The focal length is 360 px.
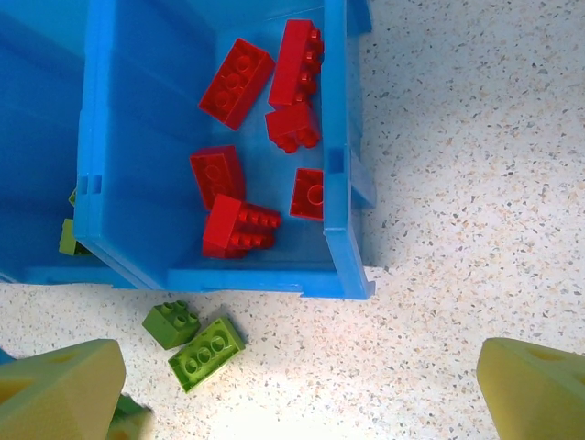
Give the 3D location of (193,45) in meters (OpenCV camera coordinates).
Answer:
(-0.081, -0.144, 0.296)

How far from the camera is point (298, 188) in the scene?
23.8cm

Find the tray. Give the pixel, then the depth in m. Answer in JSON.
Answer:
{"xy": [266, 279], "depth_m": 0.227}

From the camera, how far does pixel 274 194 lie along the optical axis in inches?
11.34

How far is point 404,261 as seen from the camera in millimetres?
251

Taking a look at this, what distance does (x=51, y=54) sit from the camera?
1.119 ft

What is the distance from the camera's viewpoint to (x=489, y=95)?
242 millimetres

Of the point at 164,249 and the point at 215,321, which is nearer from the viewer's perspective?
the point at 164,249

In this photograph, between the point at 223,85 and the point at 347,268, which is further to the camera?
the point at 223,85

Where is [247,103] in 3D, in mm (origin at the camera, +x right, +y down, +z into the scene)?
(-37, -94, 291)

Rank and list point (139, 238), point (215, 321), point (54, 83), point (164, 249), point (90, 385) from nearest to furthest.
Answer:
point (90, 385), point (139, 238), point (164, 249), point (215, 321), point (54, 83)

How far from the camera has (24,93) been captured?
1.033ft

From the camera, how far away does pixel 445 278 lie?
241 mm

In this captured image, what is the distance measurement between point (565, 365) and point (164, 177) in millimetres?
239

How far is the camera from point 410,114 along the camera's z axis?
259 millimetres

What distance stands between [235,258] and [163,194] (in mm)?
69

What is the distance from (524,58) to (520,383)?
23.9 centimetres

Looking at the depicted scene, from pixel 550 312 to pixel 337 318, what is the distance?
135 millimetres
